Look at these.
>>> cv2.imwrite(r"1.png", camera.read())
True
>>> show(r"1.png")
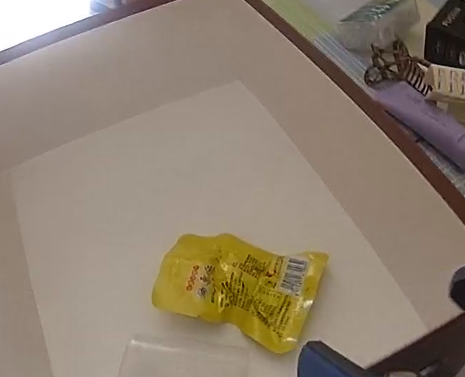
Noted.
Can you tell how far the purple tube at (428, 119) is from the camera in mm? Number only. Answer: 422
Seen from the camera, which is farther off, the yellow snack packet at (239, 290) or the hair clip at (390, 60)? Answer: hair clip
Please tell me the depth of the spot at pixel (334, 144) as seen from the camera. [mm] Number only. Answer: 362
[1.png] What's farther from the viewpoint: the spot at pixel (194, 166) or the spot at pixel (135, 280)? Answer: spot at pixel (194, 166)
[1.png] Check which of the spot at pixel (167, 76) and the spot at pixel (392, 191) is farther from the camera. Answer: spot at pixel (167, 76)
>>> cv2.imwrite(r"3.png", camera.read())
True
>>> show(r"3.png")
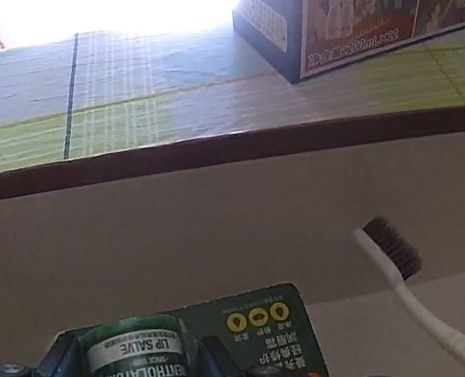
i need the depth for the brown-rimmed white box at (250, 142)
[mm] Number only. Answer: 170
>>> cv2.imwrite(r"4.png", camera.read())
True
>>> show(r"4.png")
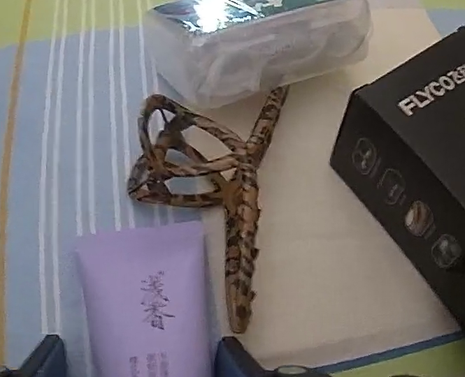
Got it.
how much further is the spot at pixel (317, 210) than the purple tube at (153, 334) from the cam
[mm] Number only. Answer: 52
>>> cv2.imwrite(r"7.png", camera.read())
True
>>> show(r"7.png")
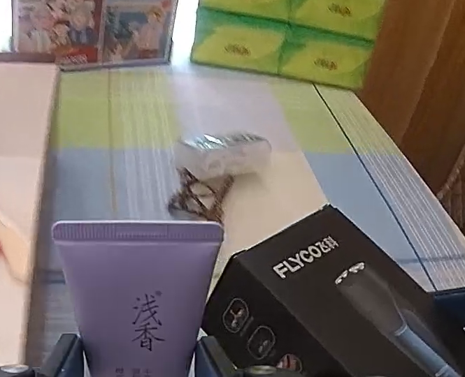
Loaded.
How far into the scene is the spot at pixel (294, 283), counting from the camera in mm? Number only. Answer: 182
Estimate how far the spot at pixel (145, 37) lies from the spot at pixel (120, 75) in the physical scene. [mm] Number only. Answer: 63
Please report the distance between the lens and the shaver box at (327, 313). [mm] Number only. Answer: 177
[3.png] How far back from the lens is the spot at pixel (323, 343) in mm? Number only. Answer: 235
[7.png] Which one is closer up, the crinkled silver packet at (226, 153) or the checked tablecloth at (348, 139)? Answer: crinkled silver packet
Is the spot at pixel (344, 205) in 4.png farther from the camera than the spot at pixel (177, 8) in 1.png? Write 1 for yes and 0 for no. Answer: 0
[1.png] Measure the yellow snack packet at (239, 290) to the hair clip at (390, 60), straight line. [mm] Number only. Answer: 290
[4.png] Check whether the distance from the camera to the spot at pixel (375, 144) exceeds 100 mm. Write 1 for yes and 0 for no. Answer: 1
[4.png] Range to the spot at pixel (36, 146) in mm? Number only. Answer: 202
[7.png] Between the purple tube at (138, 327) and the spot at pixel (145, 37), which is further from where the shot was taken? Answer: spot at pixel (145, 37)
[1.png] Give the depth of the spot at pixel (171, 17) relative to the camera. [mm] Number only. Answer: 425
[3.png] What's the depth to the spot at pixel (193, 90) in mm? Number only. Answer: 365
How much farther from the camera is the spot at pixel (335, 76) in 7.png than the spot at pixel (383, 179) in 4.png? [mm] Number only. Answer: 564
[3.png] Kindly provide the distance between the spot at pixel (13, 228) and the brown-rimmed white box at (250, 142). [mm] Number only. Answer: 86
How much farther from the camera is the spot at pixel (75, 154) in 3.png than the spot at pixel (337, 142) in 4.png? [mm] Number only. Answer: 130
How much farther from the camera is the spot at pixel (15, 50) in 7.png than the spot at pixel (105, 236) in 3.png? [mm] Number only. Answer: 397
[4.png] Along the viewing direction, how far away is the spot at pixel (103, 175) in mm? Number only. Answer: 198
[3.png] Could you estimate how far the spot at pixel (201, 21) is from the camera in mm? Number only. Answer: 426
